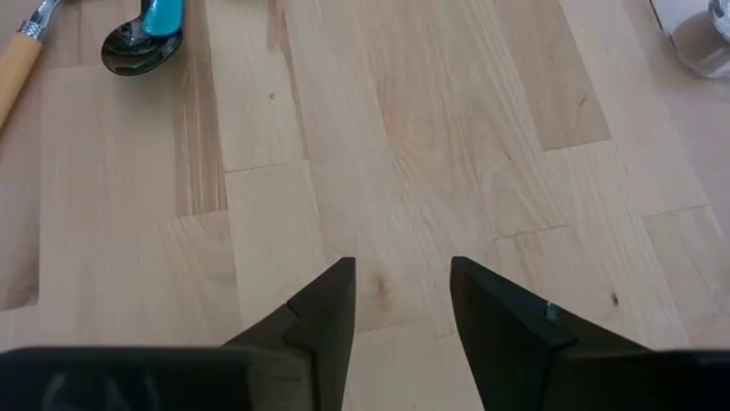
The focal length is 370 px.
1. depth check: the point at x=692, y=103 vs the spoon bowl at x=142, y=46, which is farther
The point at x=692, y=103
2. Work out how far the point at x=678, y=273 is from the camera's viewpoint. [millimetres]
209mm
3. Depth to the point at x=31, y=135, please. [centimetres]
19.8cm
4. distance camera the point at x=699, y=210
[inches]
8.7in
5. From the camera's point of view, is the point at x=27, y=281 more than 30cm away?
No
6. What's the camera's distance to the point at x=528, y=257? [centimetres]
20.4cm
